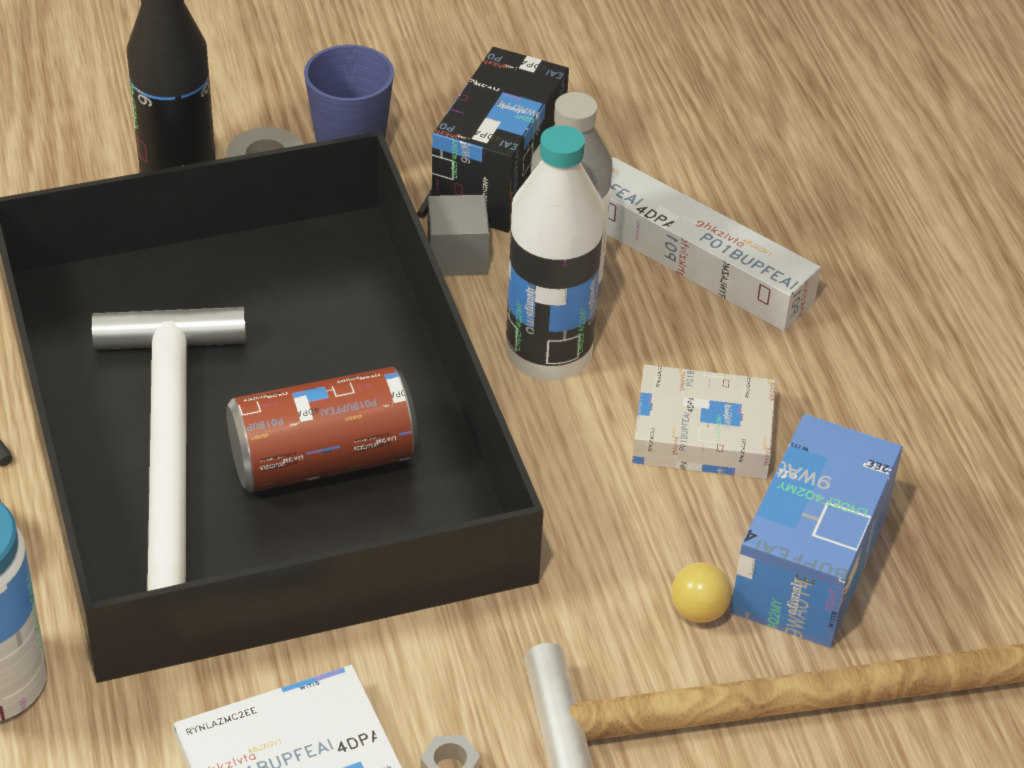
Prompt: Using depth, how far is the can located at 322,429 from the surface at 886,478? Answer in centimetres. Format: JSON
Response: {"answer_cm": 38}

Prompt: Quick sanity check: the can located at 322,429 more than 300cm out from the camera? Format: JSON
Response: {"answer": false}

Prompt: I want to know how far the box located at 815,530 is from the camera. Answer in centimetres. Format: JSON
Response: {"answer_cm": 148}

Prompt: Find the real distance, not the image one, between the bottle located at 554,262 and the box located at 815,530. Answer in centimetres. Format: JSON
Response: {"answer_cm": 27}

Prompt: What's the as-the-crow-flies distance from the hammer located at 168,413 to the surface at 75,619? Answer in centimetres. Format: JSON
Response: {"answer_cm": 17}

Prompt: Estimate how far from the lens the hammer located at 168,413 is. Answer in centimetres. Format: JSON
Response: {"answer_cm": 159}

